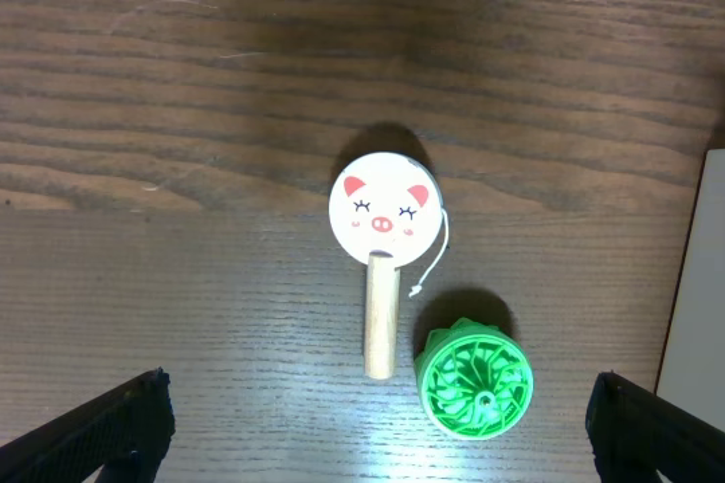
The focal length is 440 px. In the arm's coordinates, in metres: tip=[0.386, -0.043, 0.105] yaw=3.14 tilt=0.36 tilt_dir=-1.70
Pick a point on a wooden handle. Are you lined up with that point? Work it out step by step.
Wooden handle: at (384, 274)
Going straight down, the gripper lands at: (360, 287)
Offset right in the picture ≈ 0.010 m
Offset up in the picture ≈ 0.010 m
Picture right, in the arm's axes = (cos(yaw), sin(yaw)) = (cos(3.14), sin(3.14)) = (-1.000, 0.002)
Picture up, in the arm's axes = (-sin(yaw), cos(yaw)) = (-0.002, -1.000)
Move = offset right × picture right + offset up × picture up = 0.010 × (-1.000, 0.002) + 0.010 × (-0.002, -1.000) = (-0.010, -0.010) m
New position = tip + move = (0.386, -0.043) + (-0.010, -0.010) = (0.376, -0.053) m
Distance to move = √((-0.010)² + (-0.010)²) = 0.014 m
Lined up (within 0.02 m)? 0.014 < 0.02, so yes
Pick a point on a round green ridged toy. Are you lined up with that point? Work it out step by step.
Round green ridged toy: at (473, 369)
Going straight down, the gripper lands at: (360, 287)
Offset right in the picture ≈ 0.049 m
Offset up in the picture ≈ -0.031 m
Picture right, in the arm's axes = (cos(yaw), sin(yaw)) = (cos(3.14), sin(3.14)) = (-1.000, 0.002)
Picture up, in the arm's axes = (-sin(yaw), cos(yaw)) = (-0.002, -1.000)
Move = offset right × picture right + offset up × picture up = 0.049 × (-1.000, 0.002) + (-0.031) × (-0.002, -1.000) = (-0.049, 0.031) m
New position = tip + move = (0.386, -0.043) + (-0.049, 0.031) = (0.337, -0.012) m
Distance to move = √((-0.049)² + 0.031²) = 0.058 m
Lined up (within 0.02 m)? 0.058 ≥ 0.02, so no
